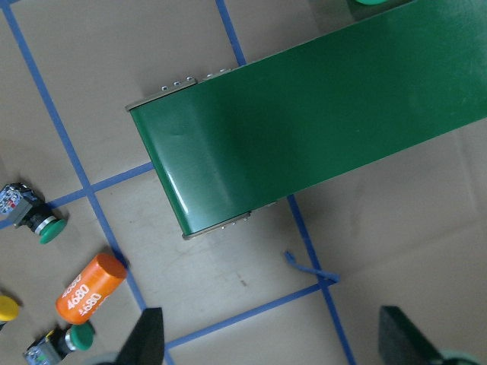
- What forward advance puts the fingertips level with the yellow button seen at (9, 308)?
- 279 millimeters
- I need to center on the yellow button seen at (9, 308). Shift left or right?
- left
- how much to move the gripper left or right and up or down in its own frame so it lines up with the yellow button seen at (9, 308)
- 317 millimeters left, 133 millimeters down
